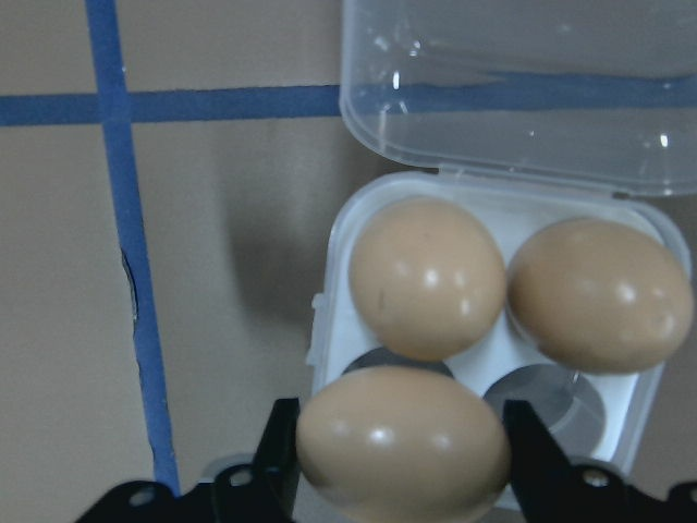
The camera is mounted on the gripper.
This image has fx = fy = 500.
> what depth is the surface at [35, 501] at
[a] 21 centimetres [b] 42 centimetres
a
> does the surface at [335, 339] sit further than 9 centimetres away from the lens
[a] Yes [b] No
a
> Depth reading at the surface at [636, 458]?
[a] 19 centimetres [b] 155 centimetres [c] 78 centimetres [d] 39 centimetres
a
